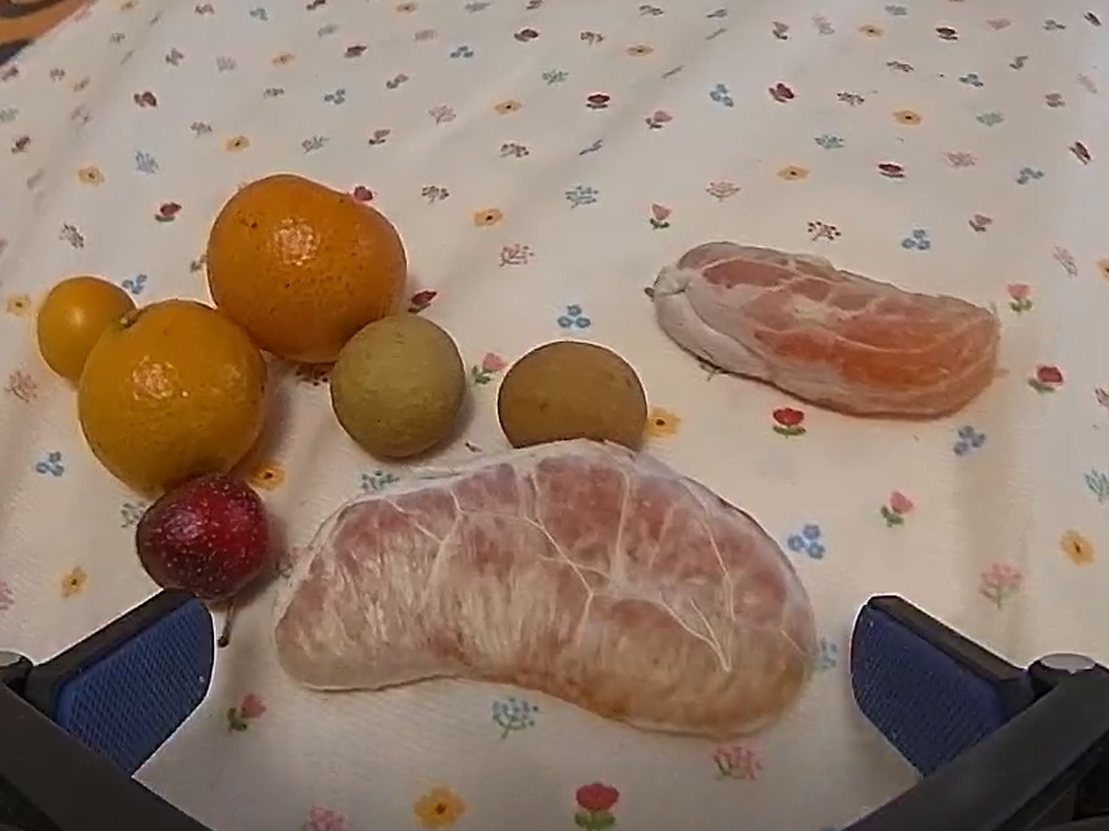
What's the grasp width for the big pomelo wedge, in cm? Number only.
4.2
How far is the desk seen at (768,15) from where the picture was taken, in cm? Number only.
29.3
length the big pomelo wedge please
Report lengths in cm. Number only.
8.5
